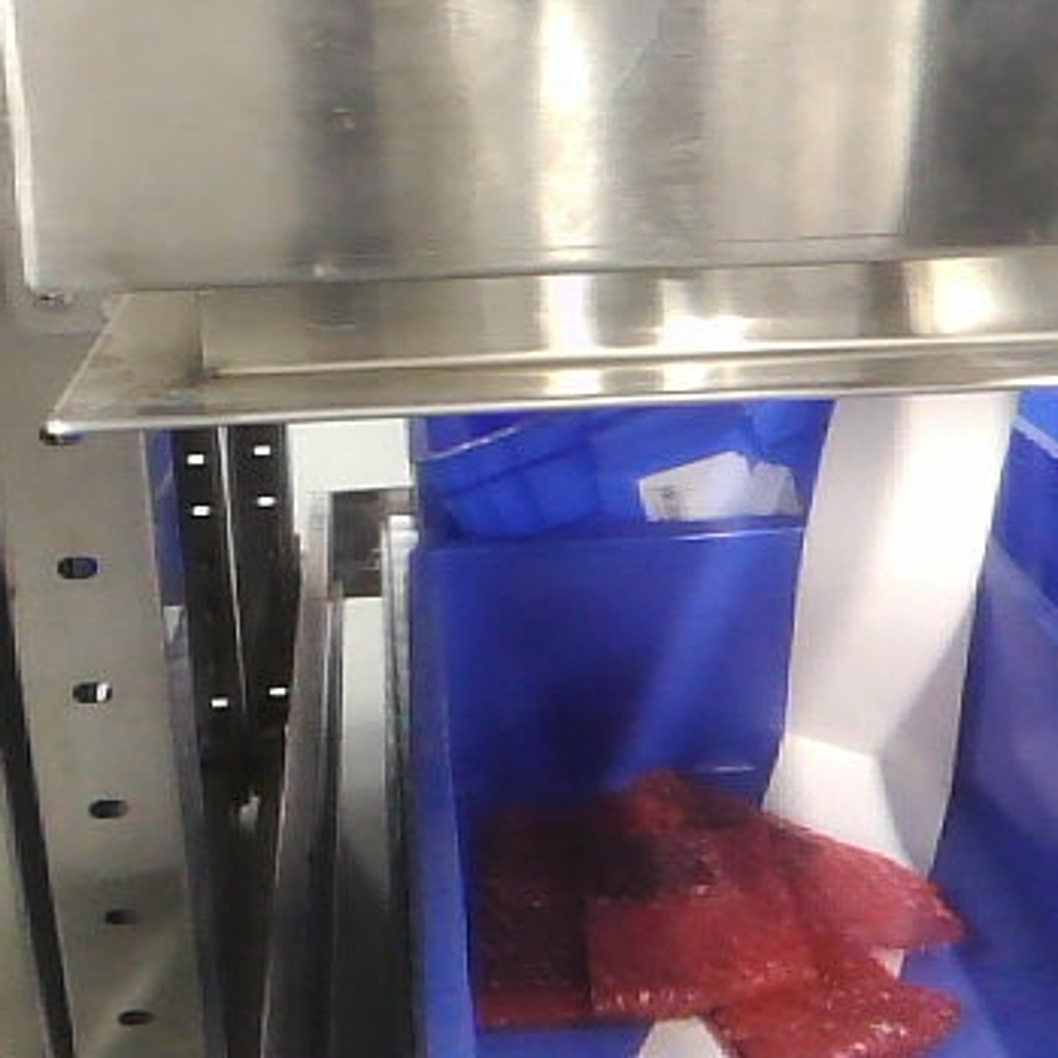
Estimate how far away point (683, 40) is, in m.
0.302
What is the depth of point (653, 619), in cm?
93.5
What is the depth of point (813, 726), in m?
0.946
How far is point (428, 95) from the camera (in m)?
0.302
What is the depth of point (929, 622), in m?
0.891
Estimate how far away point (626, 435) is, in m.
0.944
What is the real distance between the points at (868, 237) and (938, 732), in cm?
68.2
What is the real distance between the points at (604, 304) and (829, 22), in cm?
8.3
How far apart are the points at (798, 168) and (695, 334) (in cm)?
5.5
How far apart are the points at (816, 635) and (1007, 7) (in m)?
0.679
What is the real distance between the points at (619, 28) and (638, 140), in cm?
2.3
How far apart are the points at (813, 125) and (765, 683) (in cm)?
70.8
